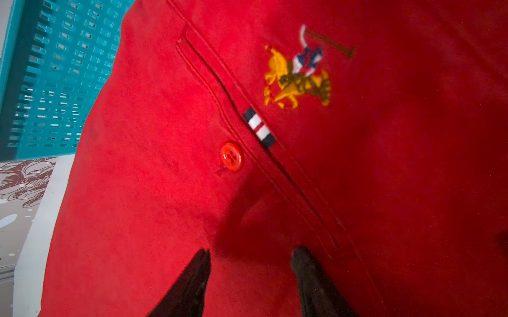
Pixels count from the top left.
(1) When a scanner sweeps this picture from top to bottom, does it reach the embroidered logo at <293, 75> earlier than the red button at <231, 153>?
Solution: yes
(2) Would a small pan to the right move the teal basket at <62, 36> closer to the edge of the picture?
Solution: yes
